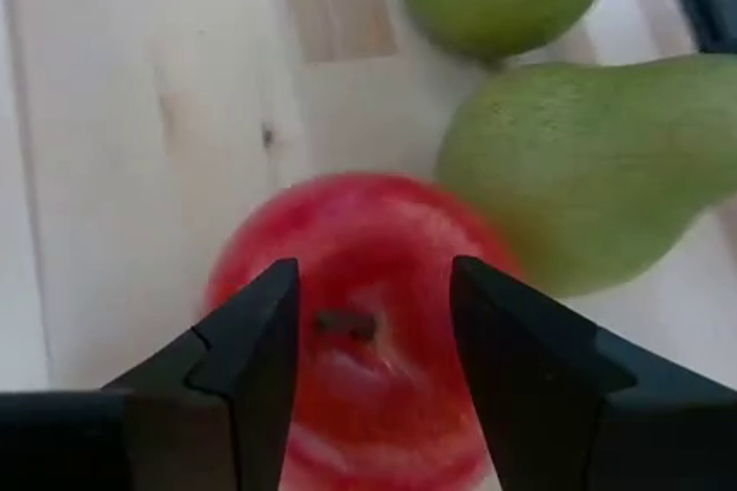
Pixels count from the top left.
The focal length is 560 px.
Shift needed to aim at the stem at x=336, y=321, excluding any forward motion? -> left: 0.3 inches; down: 0.4 inches
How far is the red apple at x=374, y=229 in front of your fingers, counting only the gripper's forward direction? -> approximately 0.5 inches
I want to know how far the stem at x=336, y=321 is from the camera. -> approximately 4.6 inches
